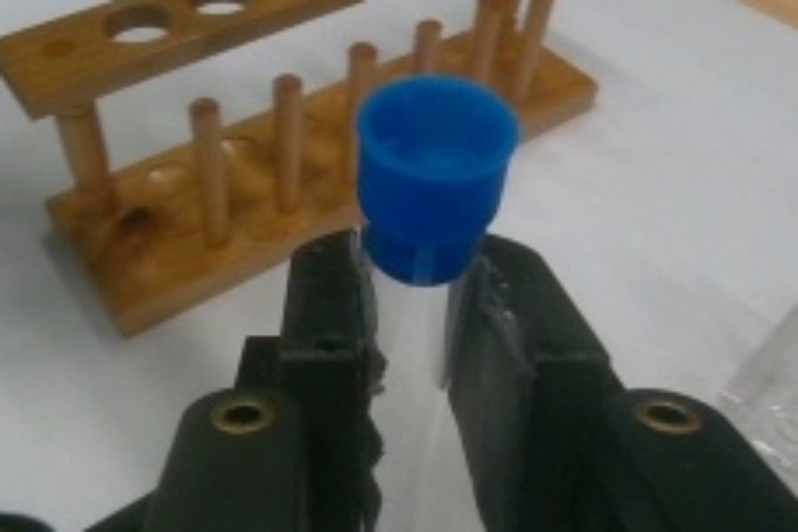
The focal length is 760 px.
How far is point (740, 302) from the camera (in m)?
0.284
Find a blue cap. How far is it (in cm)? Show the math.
Position in the image: (435, 127)
Endpoints: (437, 78), (437, 281)
Span in the image = 281 - 78 = 203 px
True span ~ 1.9 cm
Distance from the camera = focal length * true span / span in the image = 760 * 1.9 / 203 = 7.1 cm
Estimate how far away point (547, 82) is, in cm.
34.9
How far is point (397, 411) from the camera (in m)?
0.087
